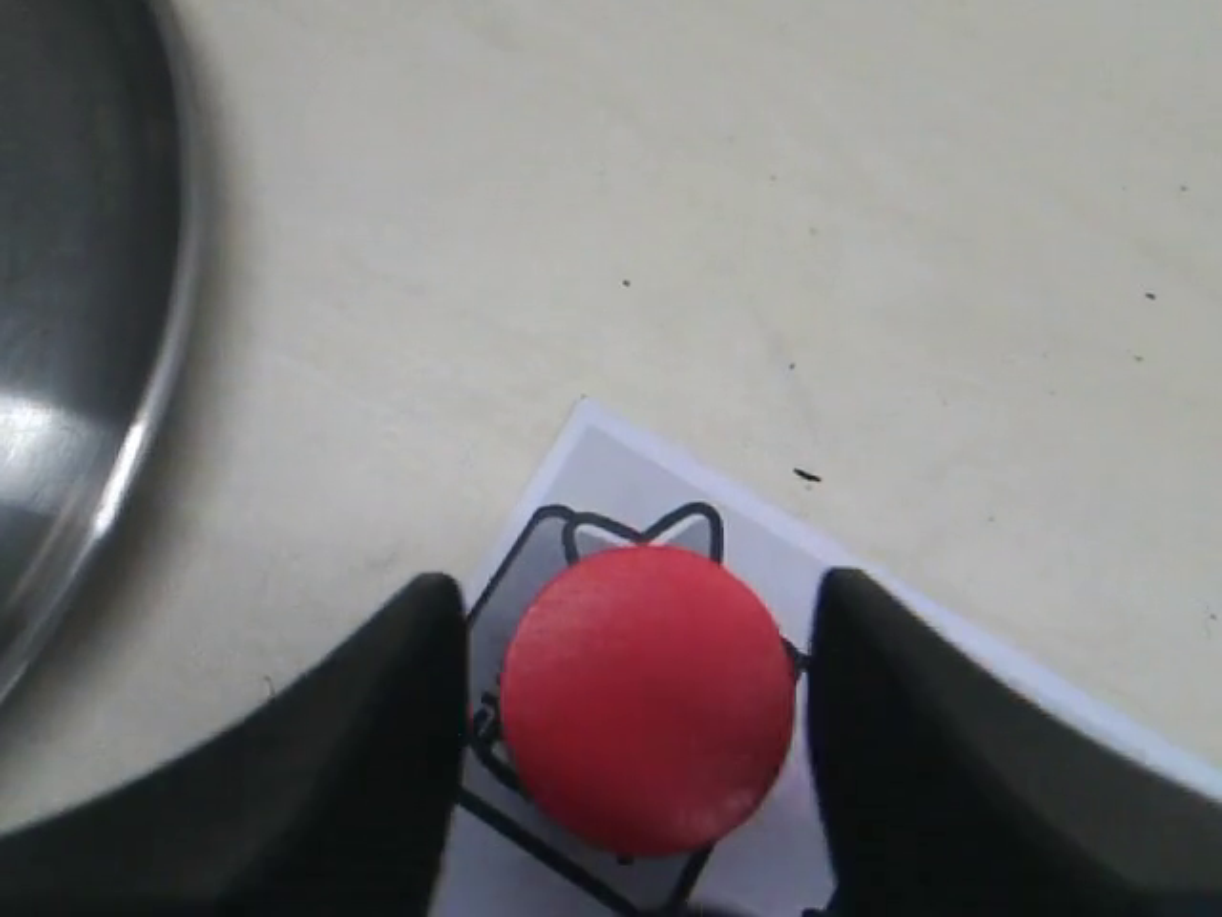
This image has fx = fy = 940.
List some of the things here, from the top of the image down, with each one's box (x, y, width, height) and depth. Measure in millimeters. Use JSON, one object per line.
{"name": "dark metal bowl", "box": [0, 0, 200, 697], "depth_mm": 182}
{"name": "white paper card", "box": [433, 401, 785, 516], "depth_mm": 170}

